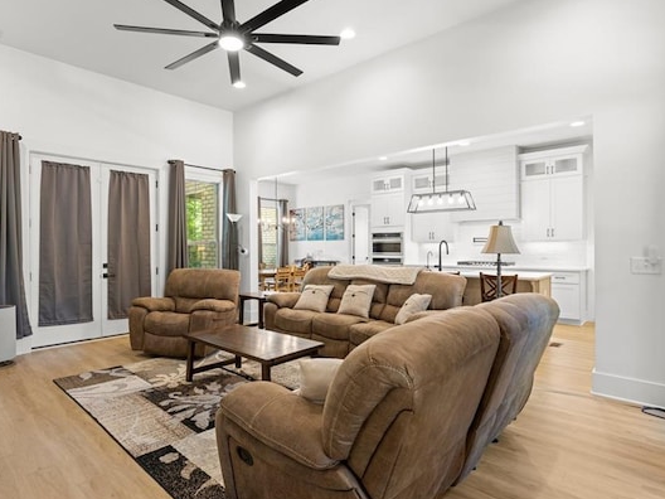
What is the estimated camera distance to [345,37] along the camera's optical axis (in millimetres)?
4540

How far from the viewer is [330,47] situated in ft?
15.6

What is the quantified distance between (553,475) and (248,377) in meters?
2.52

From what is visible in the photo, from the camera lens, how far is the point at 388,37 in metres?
4.59

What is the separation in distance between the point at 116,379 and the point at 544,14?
530 centimetres

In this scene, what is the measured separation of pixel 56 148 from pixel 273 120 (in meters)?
3.07

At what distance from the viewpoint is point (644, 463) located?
8.12 feet

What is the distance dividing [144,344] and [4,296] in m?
1.65

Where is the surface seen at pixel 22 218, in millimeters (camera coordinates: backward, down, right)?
(-4495, -369, -3709)

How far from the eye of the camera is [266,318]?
16.4ft

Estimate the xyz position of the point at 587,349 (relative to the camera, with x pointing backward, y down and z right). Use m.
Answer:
(-5.05, 1.22, 3.09)

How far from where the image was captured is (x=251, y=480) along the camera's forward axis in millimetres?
1750

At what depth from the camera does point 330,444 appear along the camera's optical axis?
143 cm

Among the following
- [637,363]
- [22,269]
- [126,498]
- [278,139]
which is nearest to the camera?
[126,498]

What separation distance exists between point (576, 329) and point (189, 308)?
565 centimetres

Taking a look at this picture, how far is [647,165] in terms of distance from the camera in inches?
132

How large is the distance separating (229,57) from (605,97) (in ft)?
11.0

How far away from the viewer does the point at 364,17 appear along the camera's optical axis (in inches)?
164

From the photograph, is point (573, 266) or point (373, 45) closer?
point (373, 45)

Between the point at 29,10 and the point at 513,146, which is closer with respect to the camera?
the point at 29,10

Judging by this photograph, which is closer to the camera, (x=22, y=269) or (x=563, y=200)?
(x=22, y=269)

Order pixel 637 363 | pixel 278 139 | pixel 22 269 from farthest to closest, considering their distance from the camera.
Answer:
pixel 278 139, pixel 22 269, pixel 637 363

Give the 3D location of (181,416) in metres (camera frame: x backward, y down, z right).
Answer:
(-2.90, 1.25, -1.13)
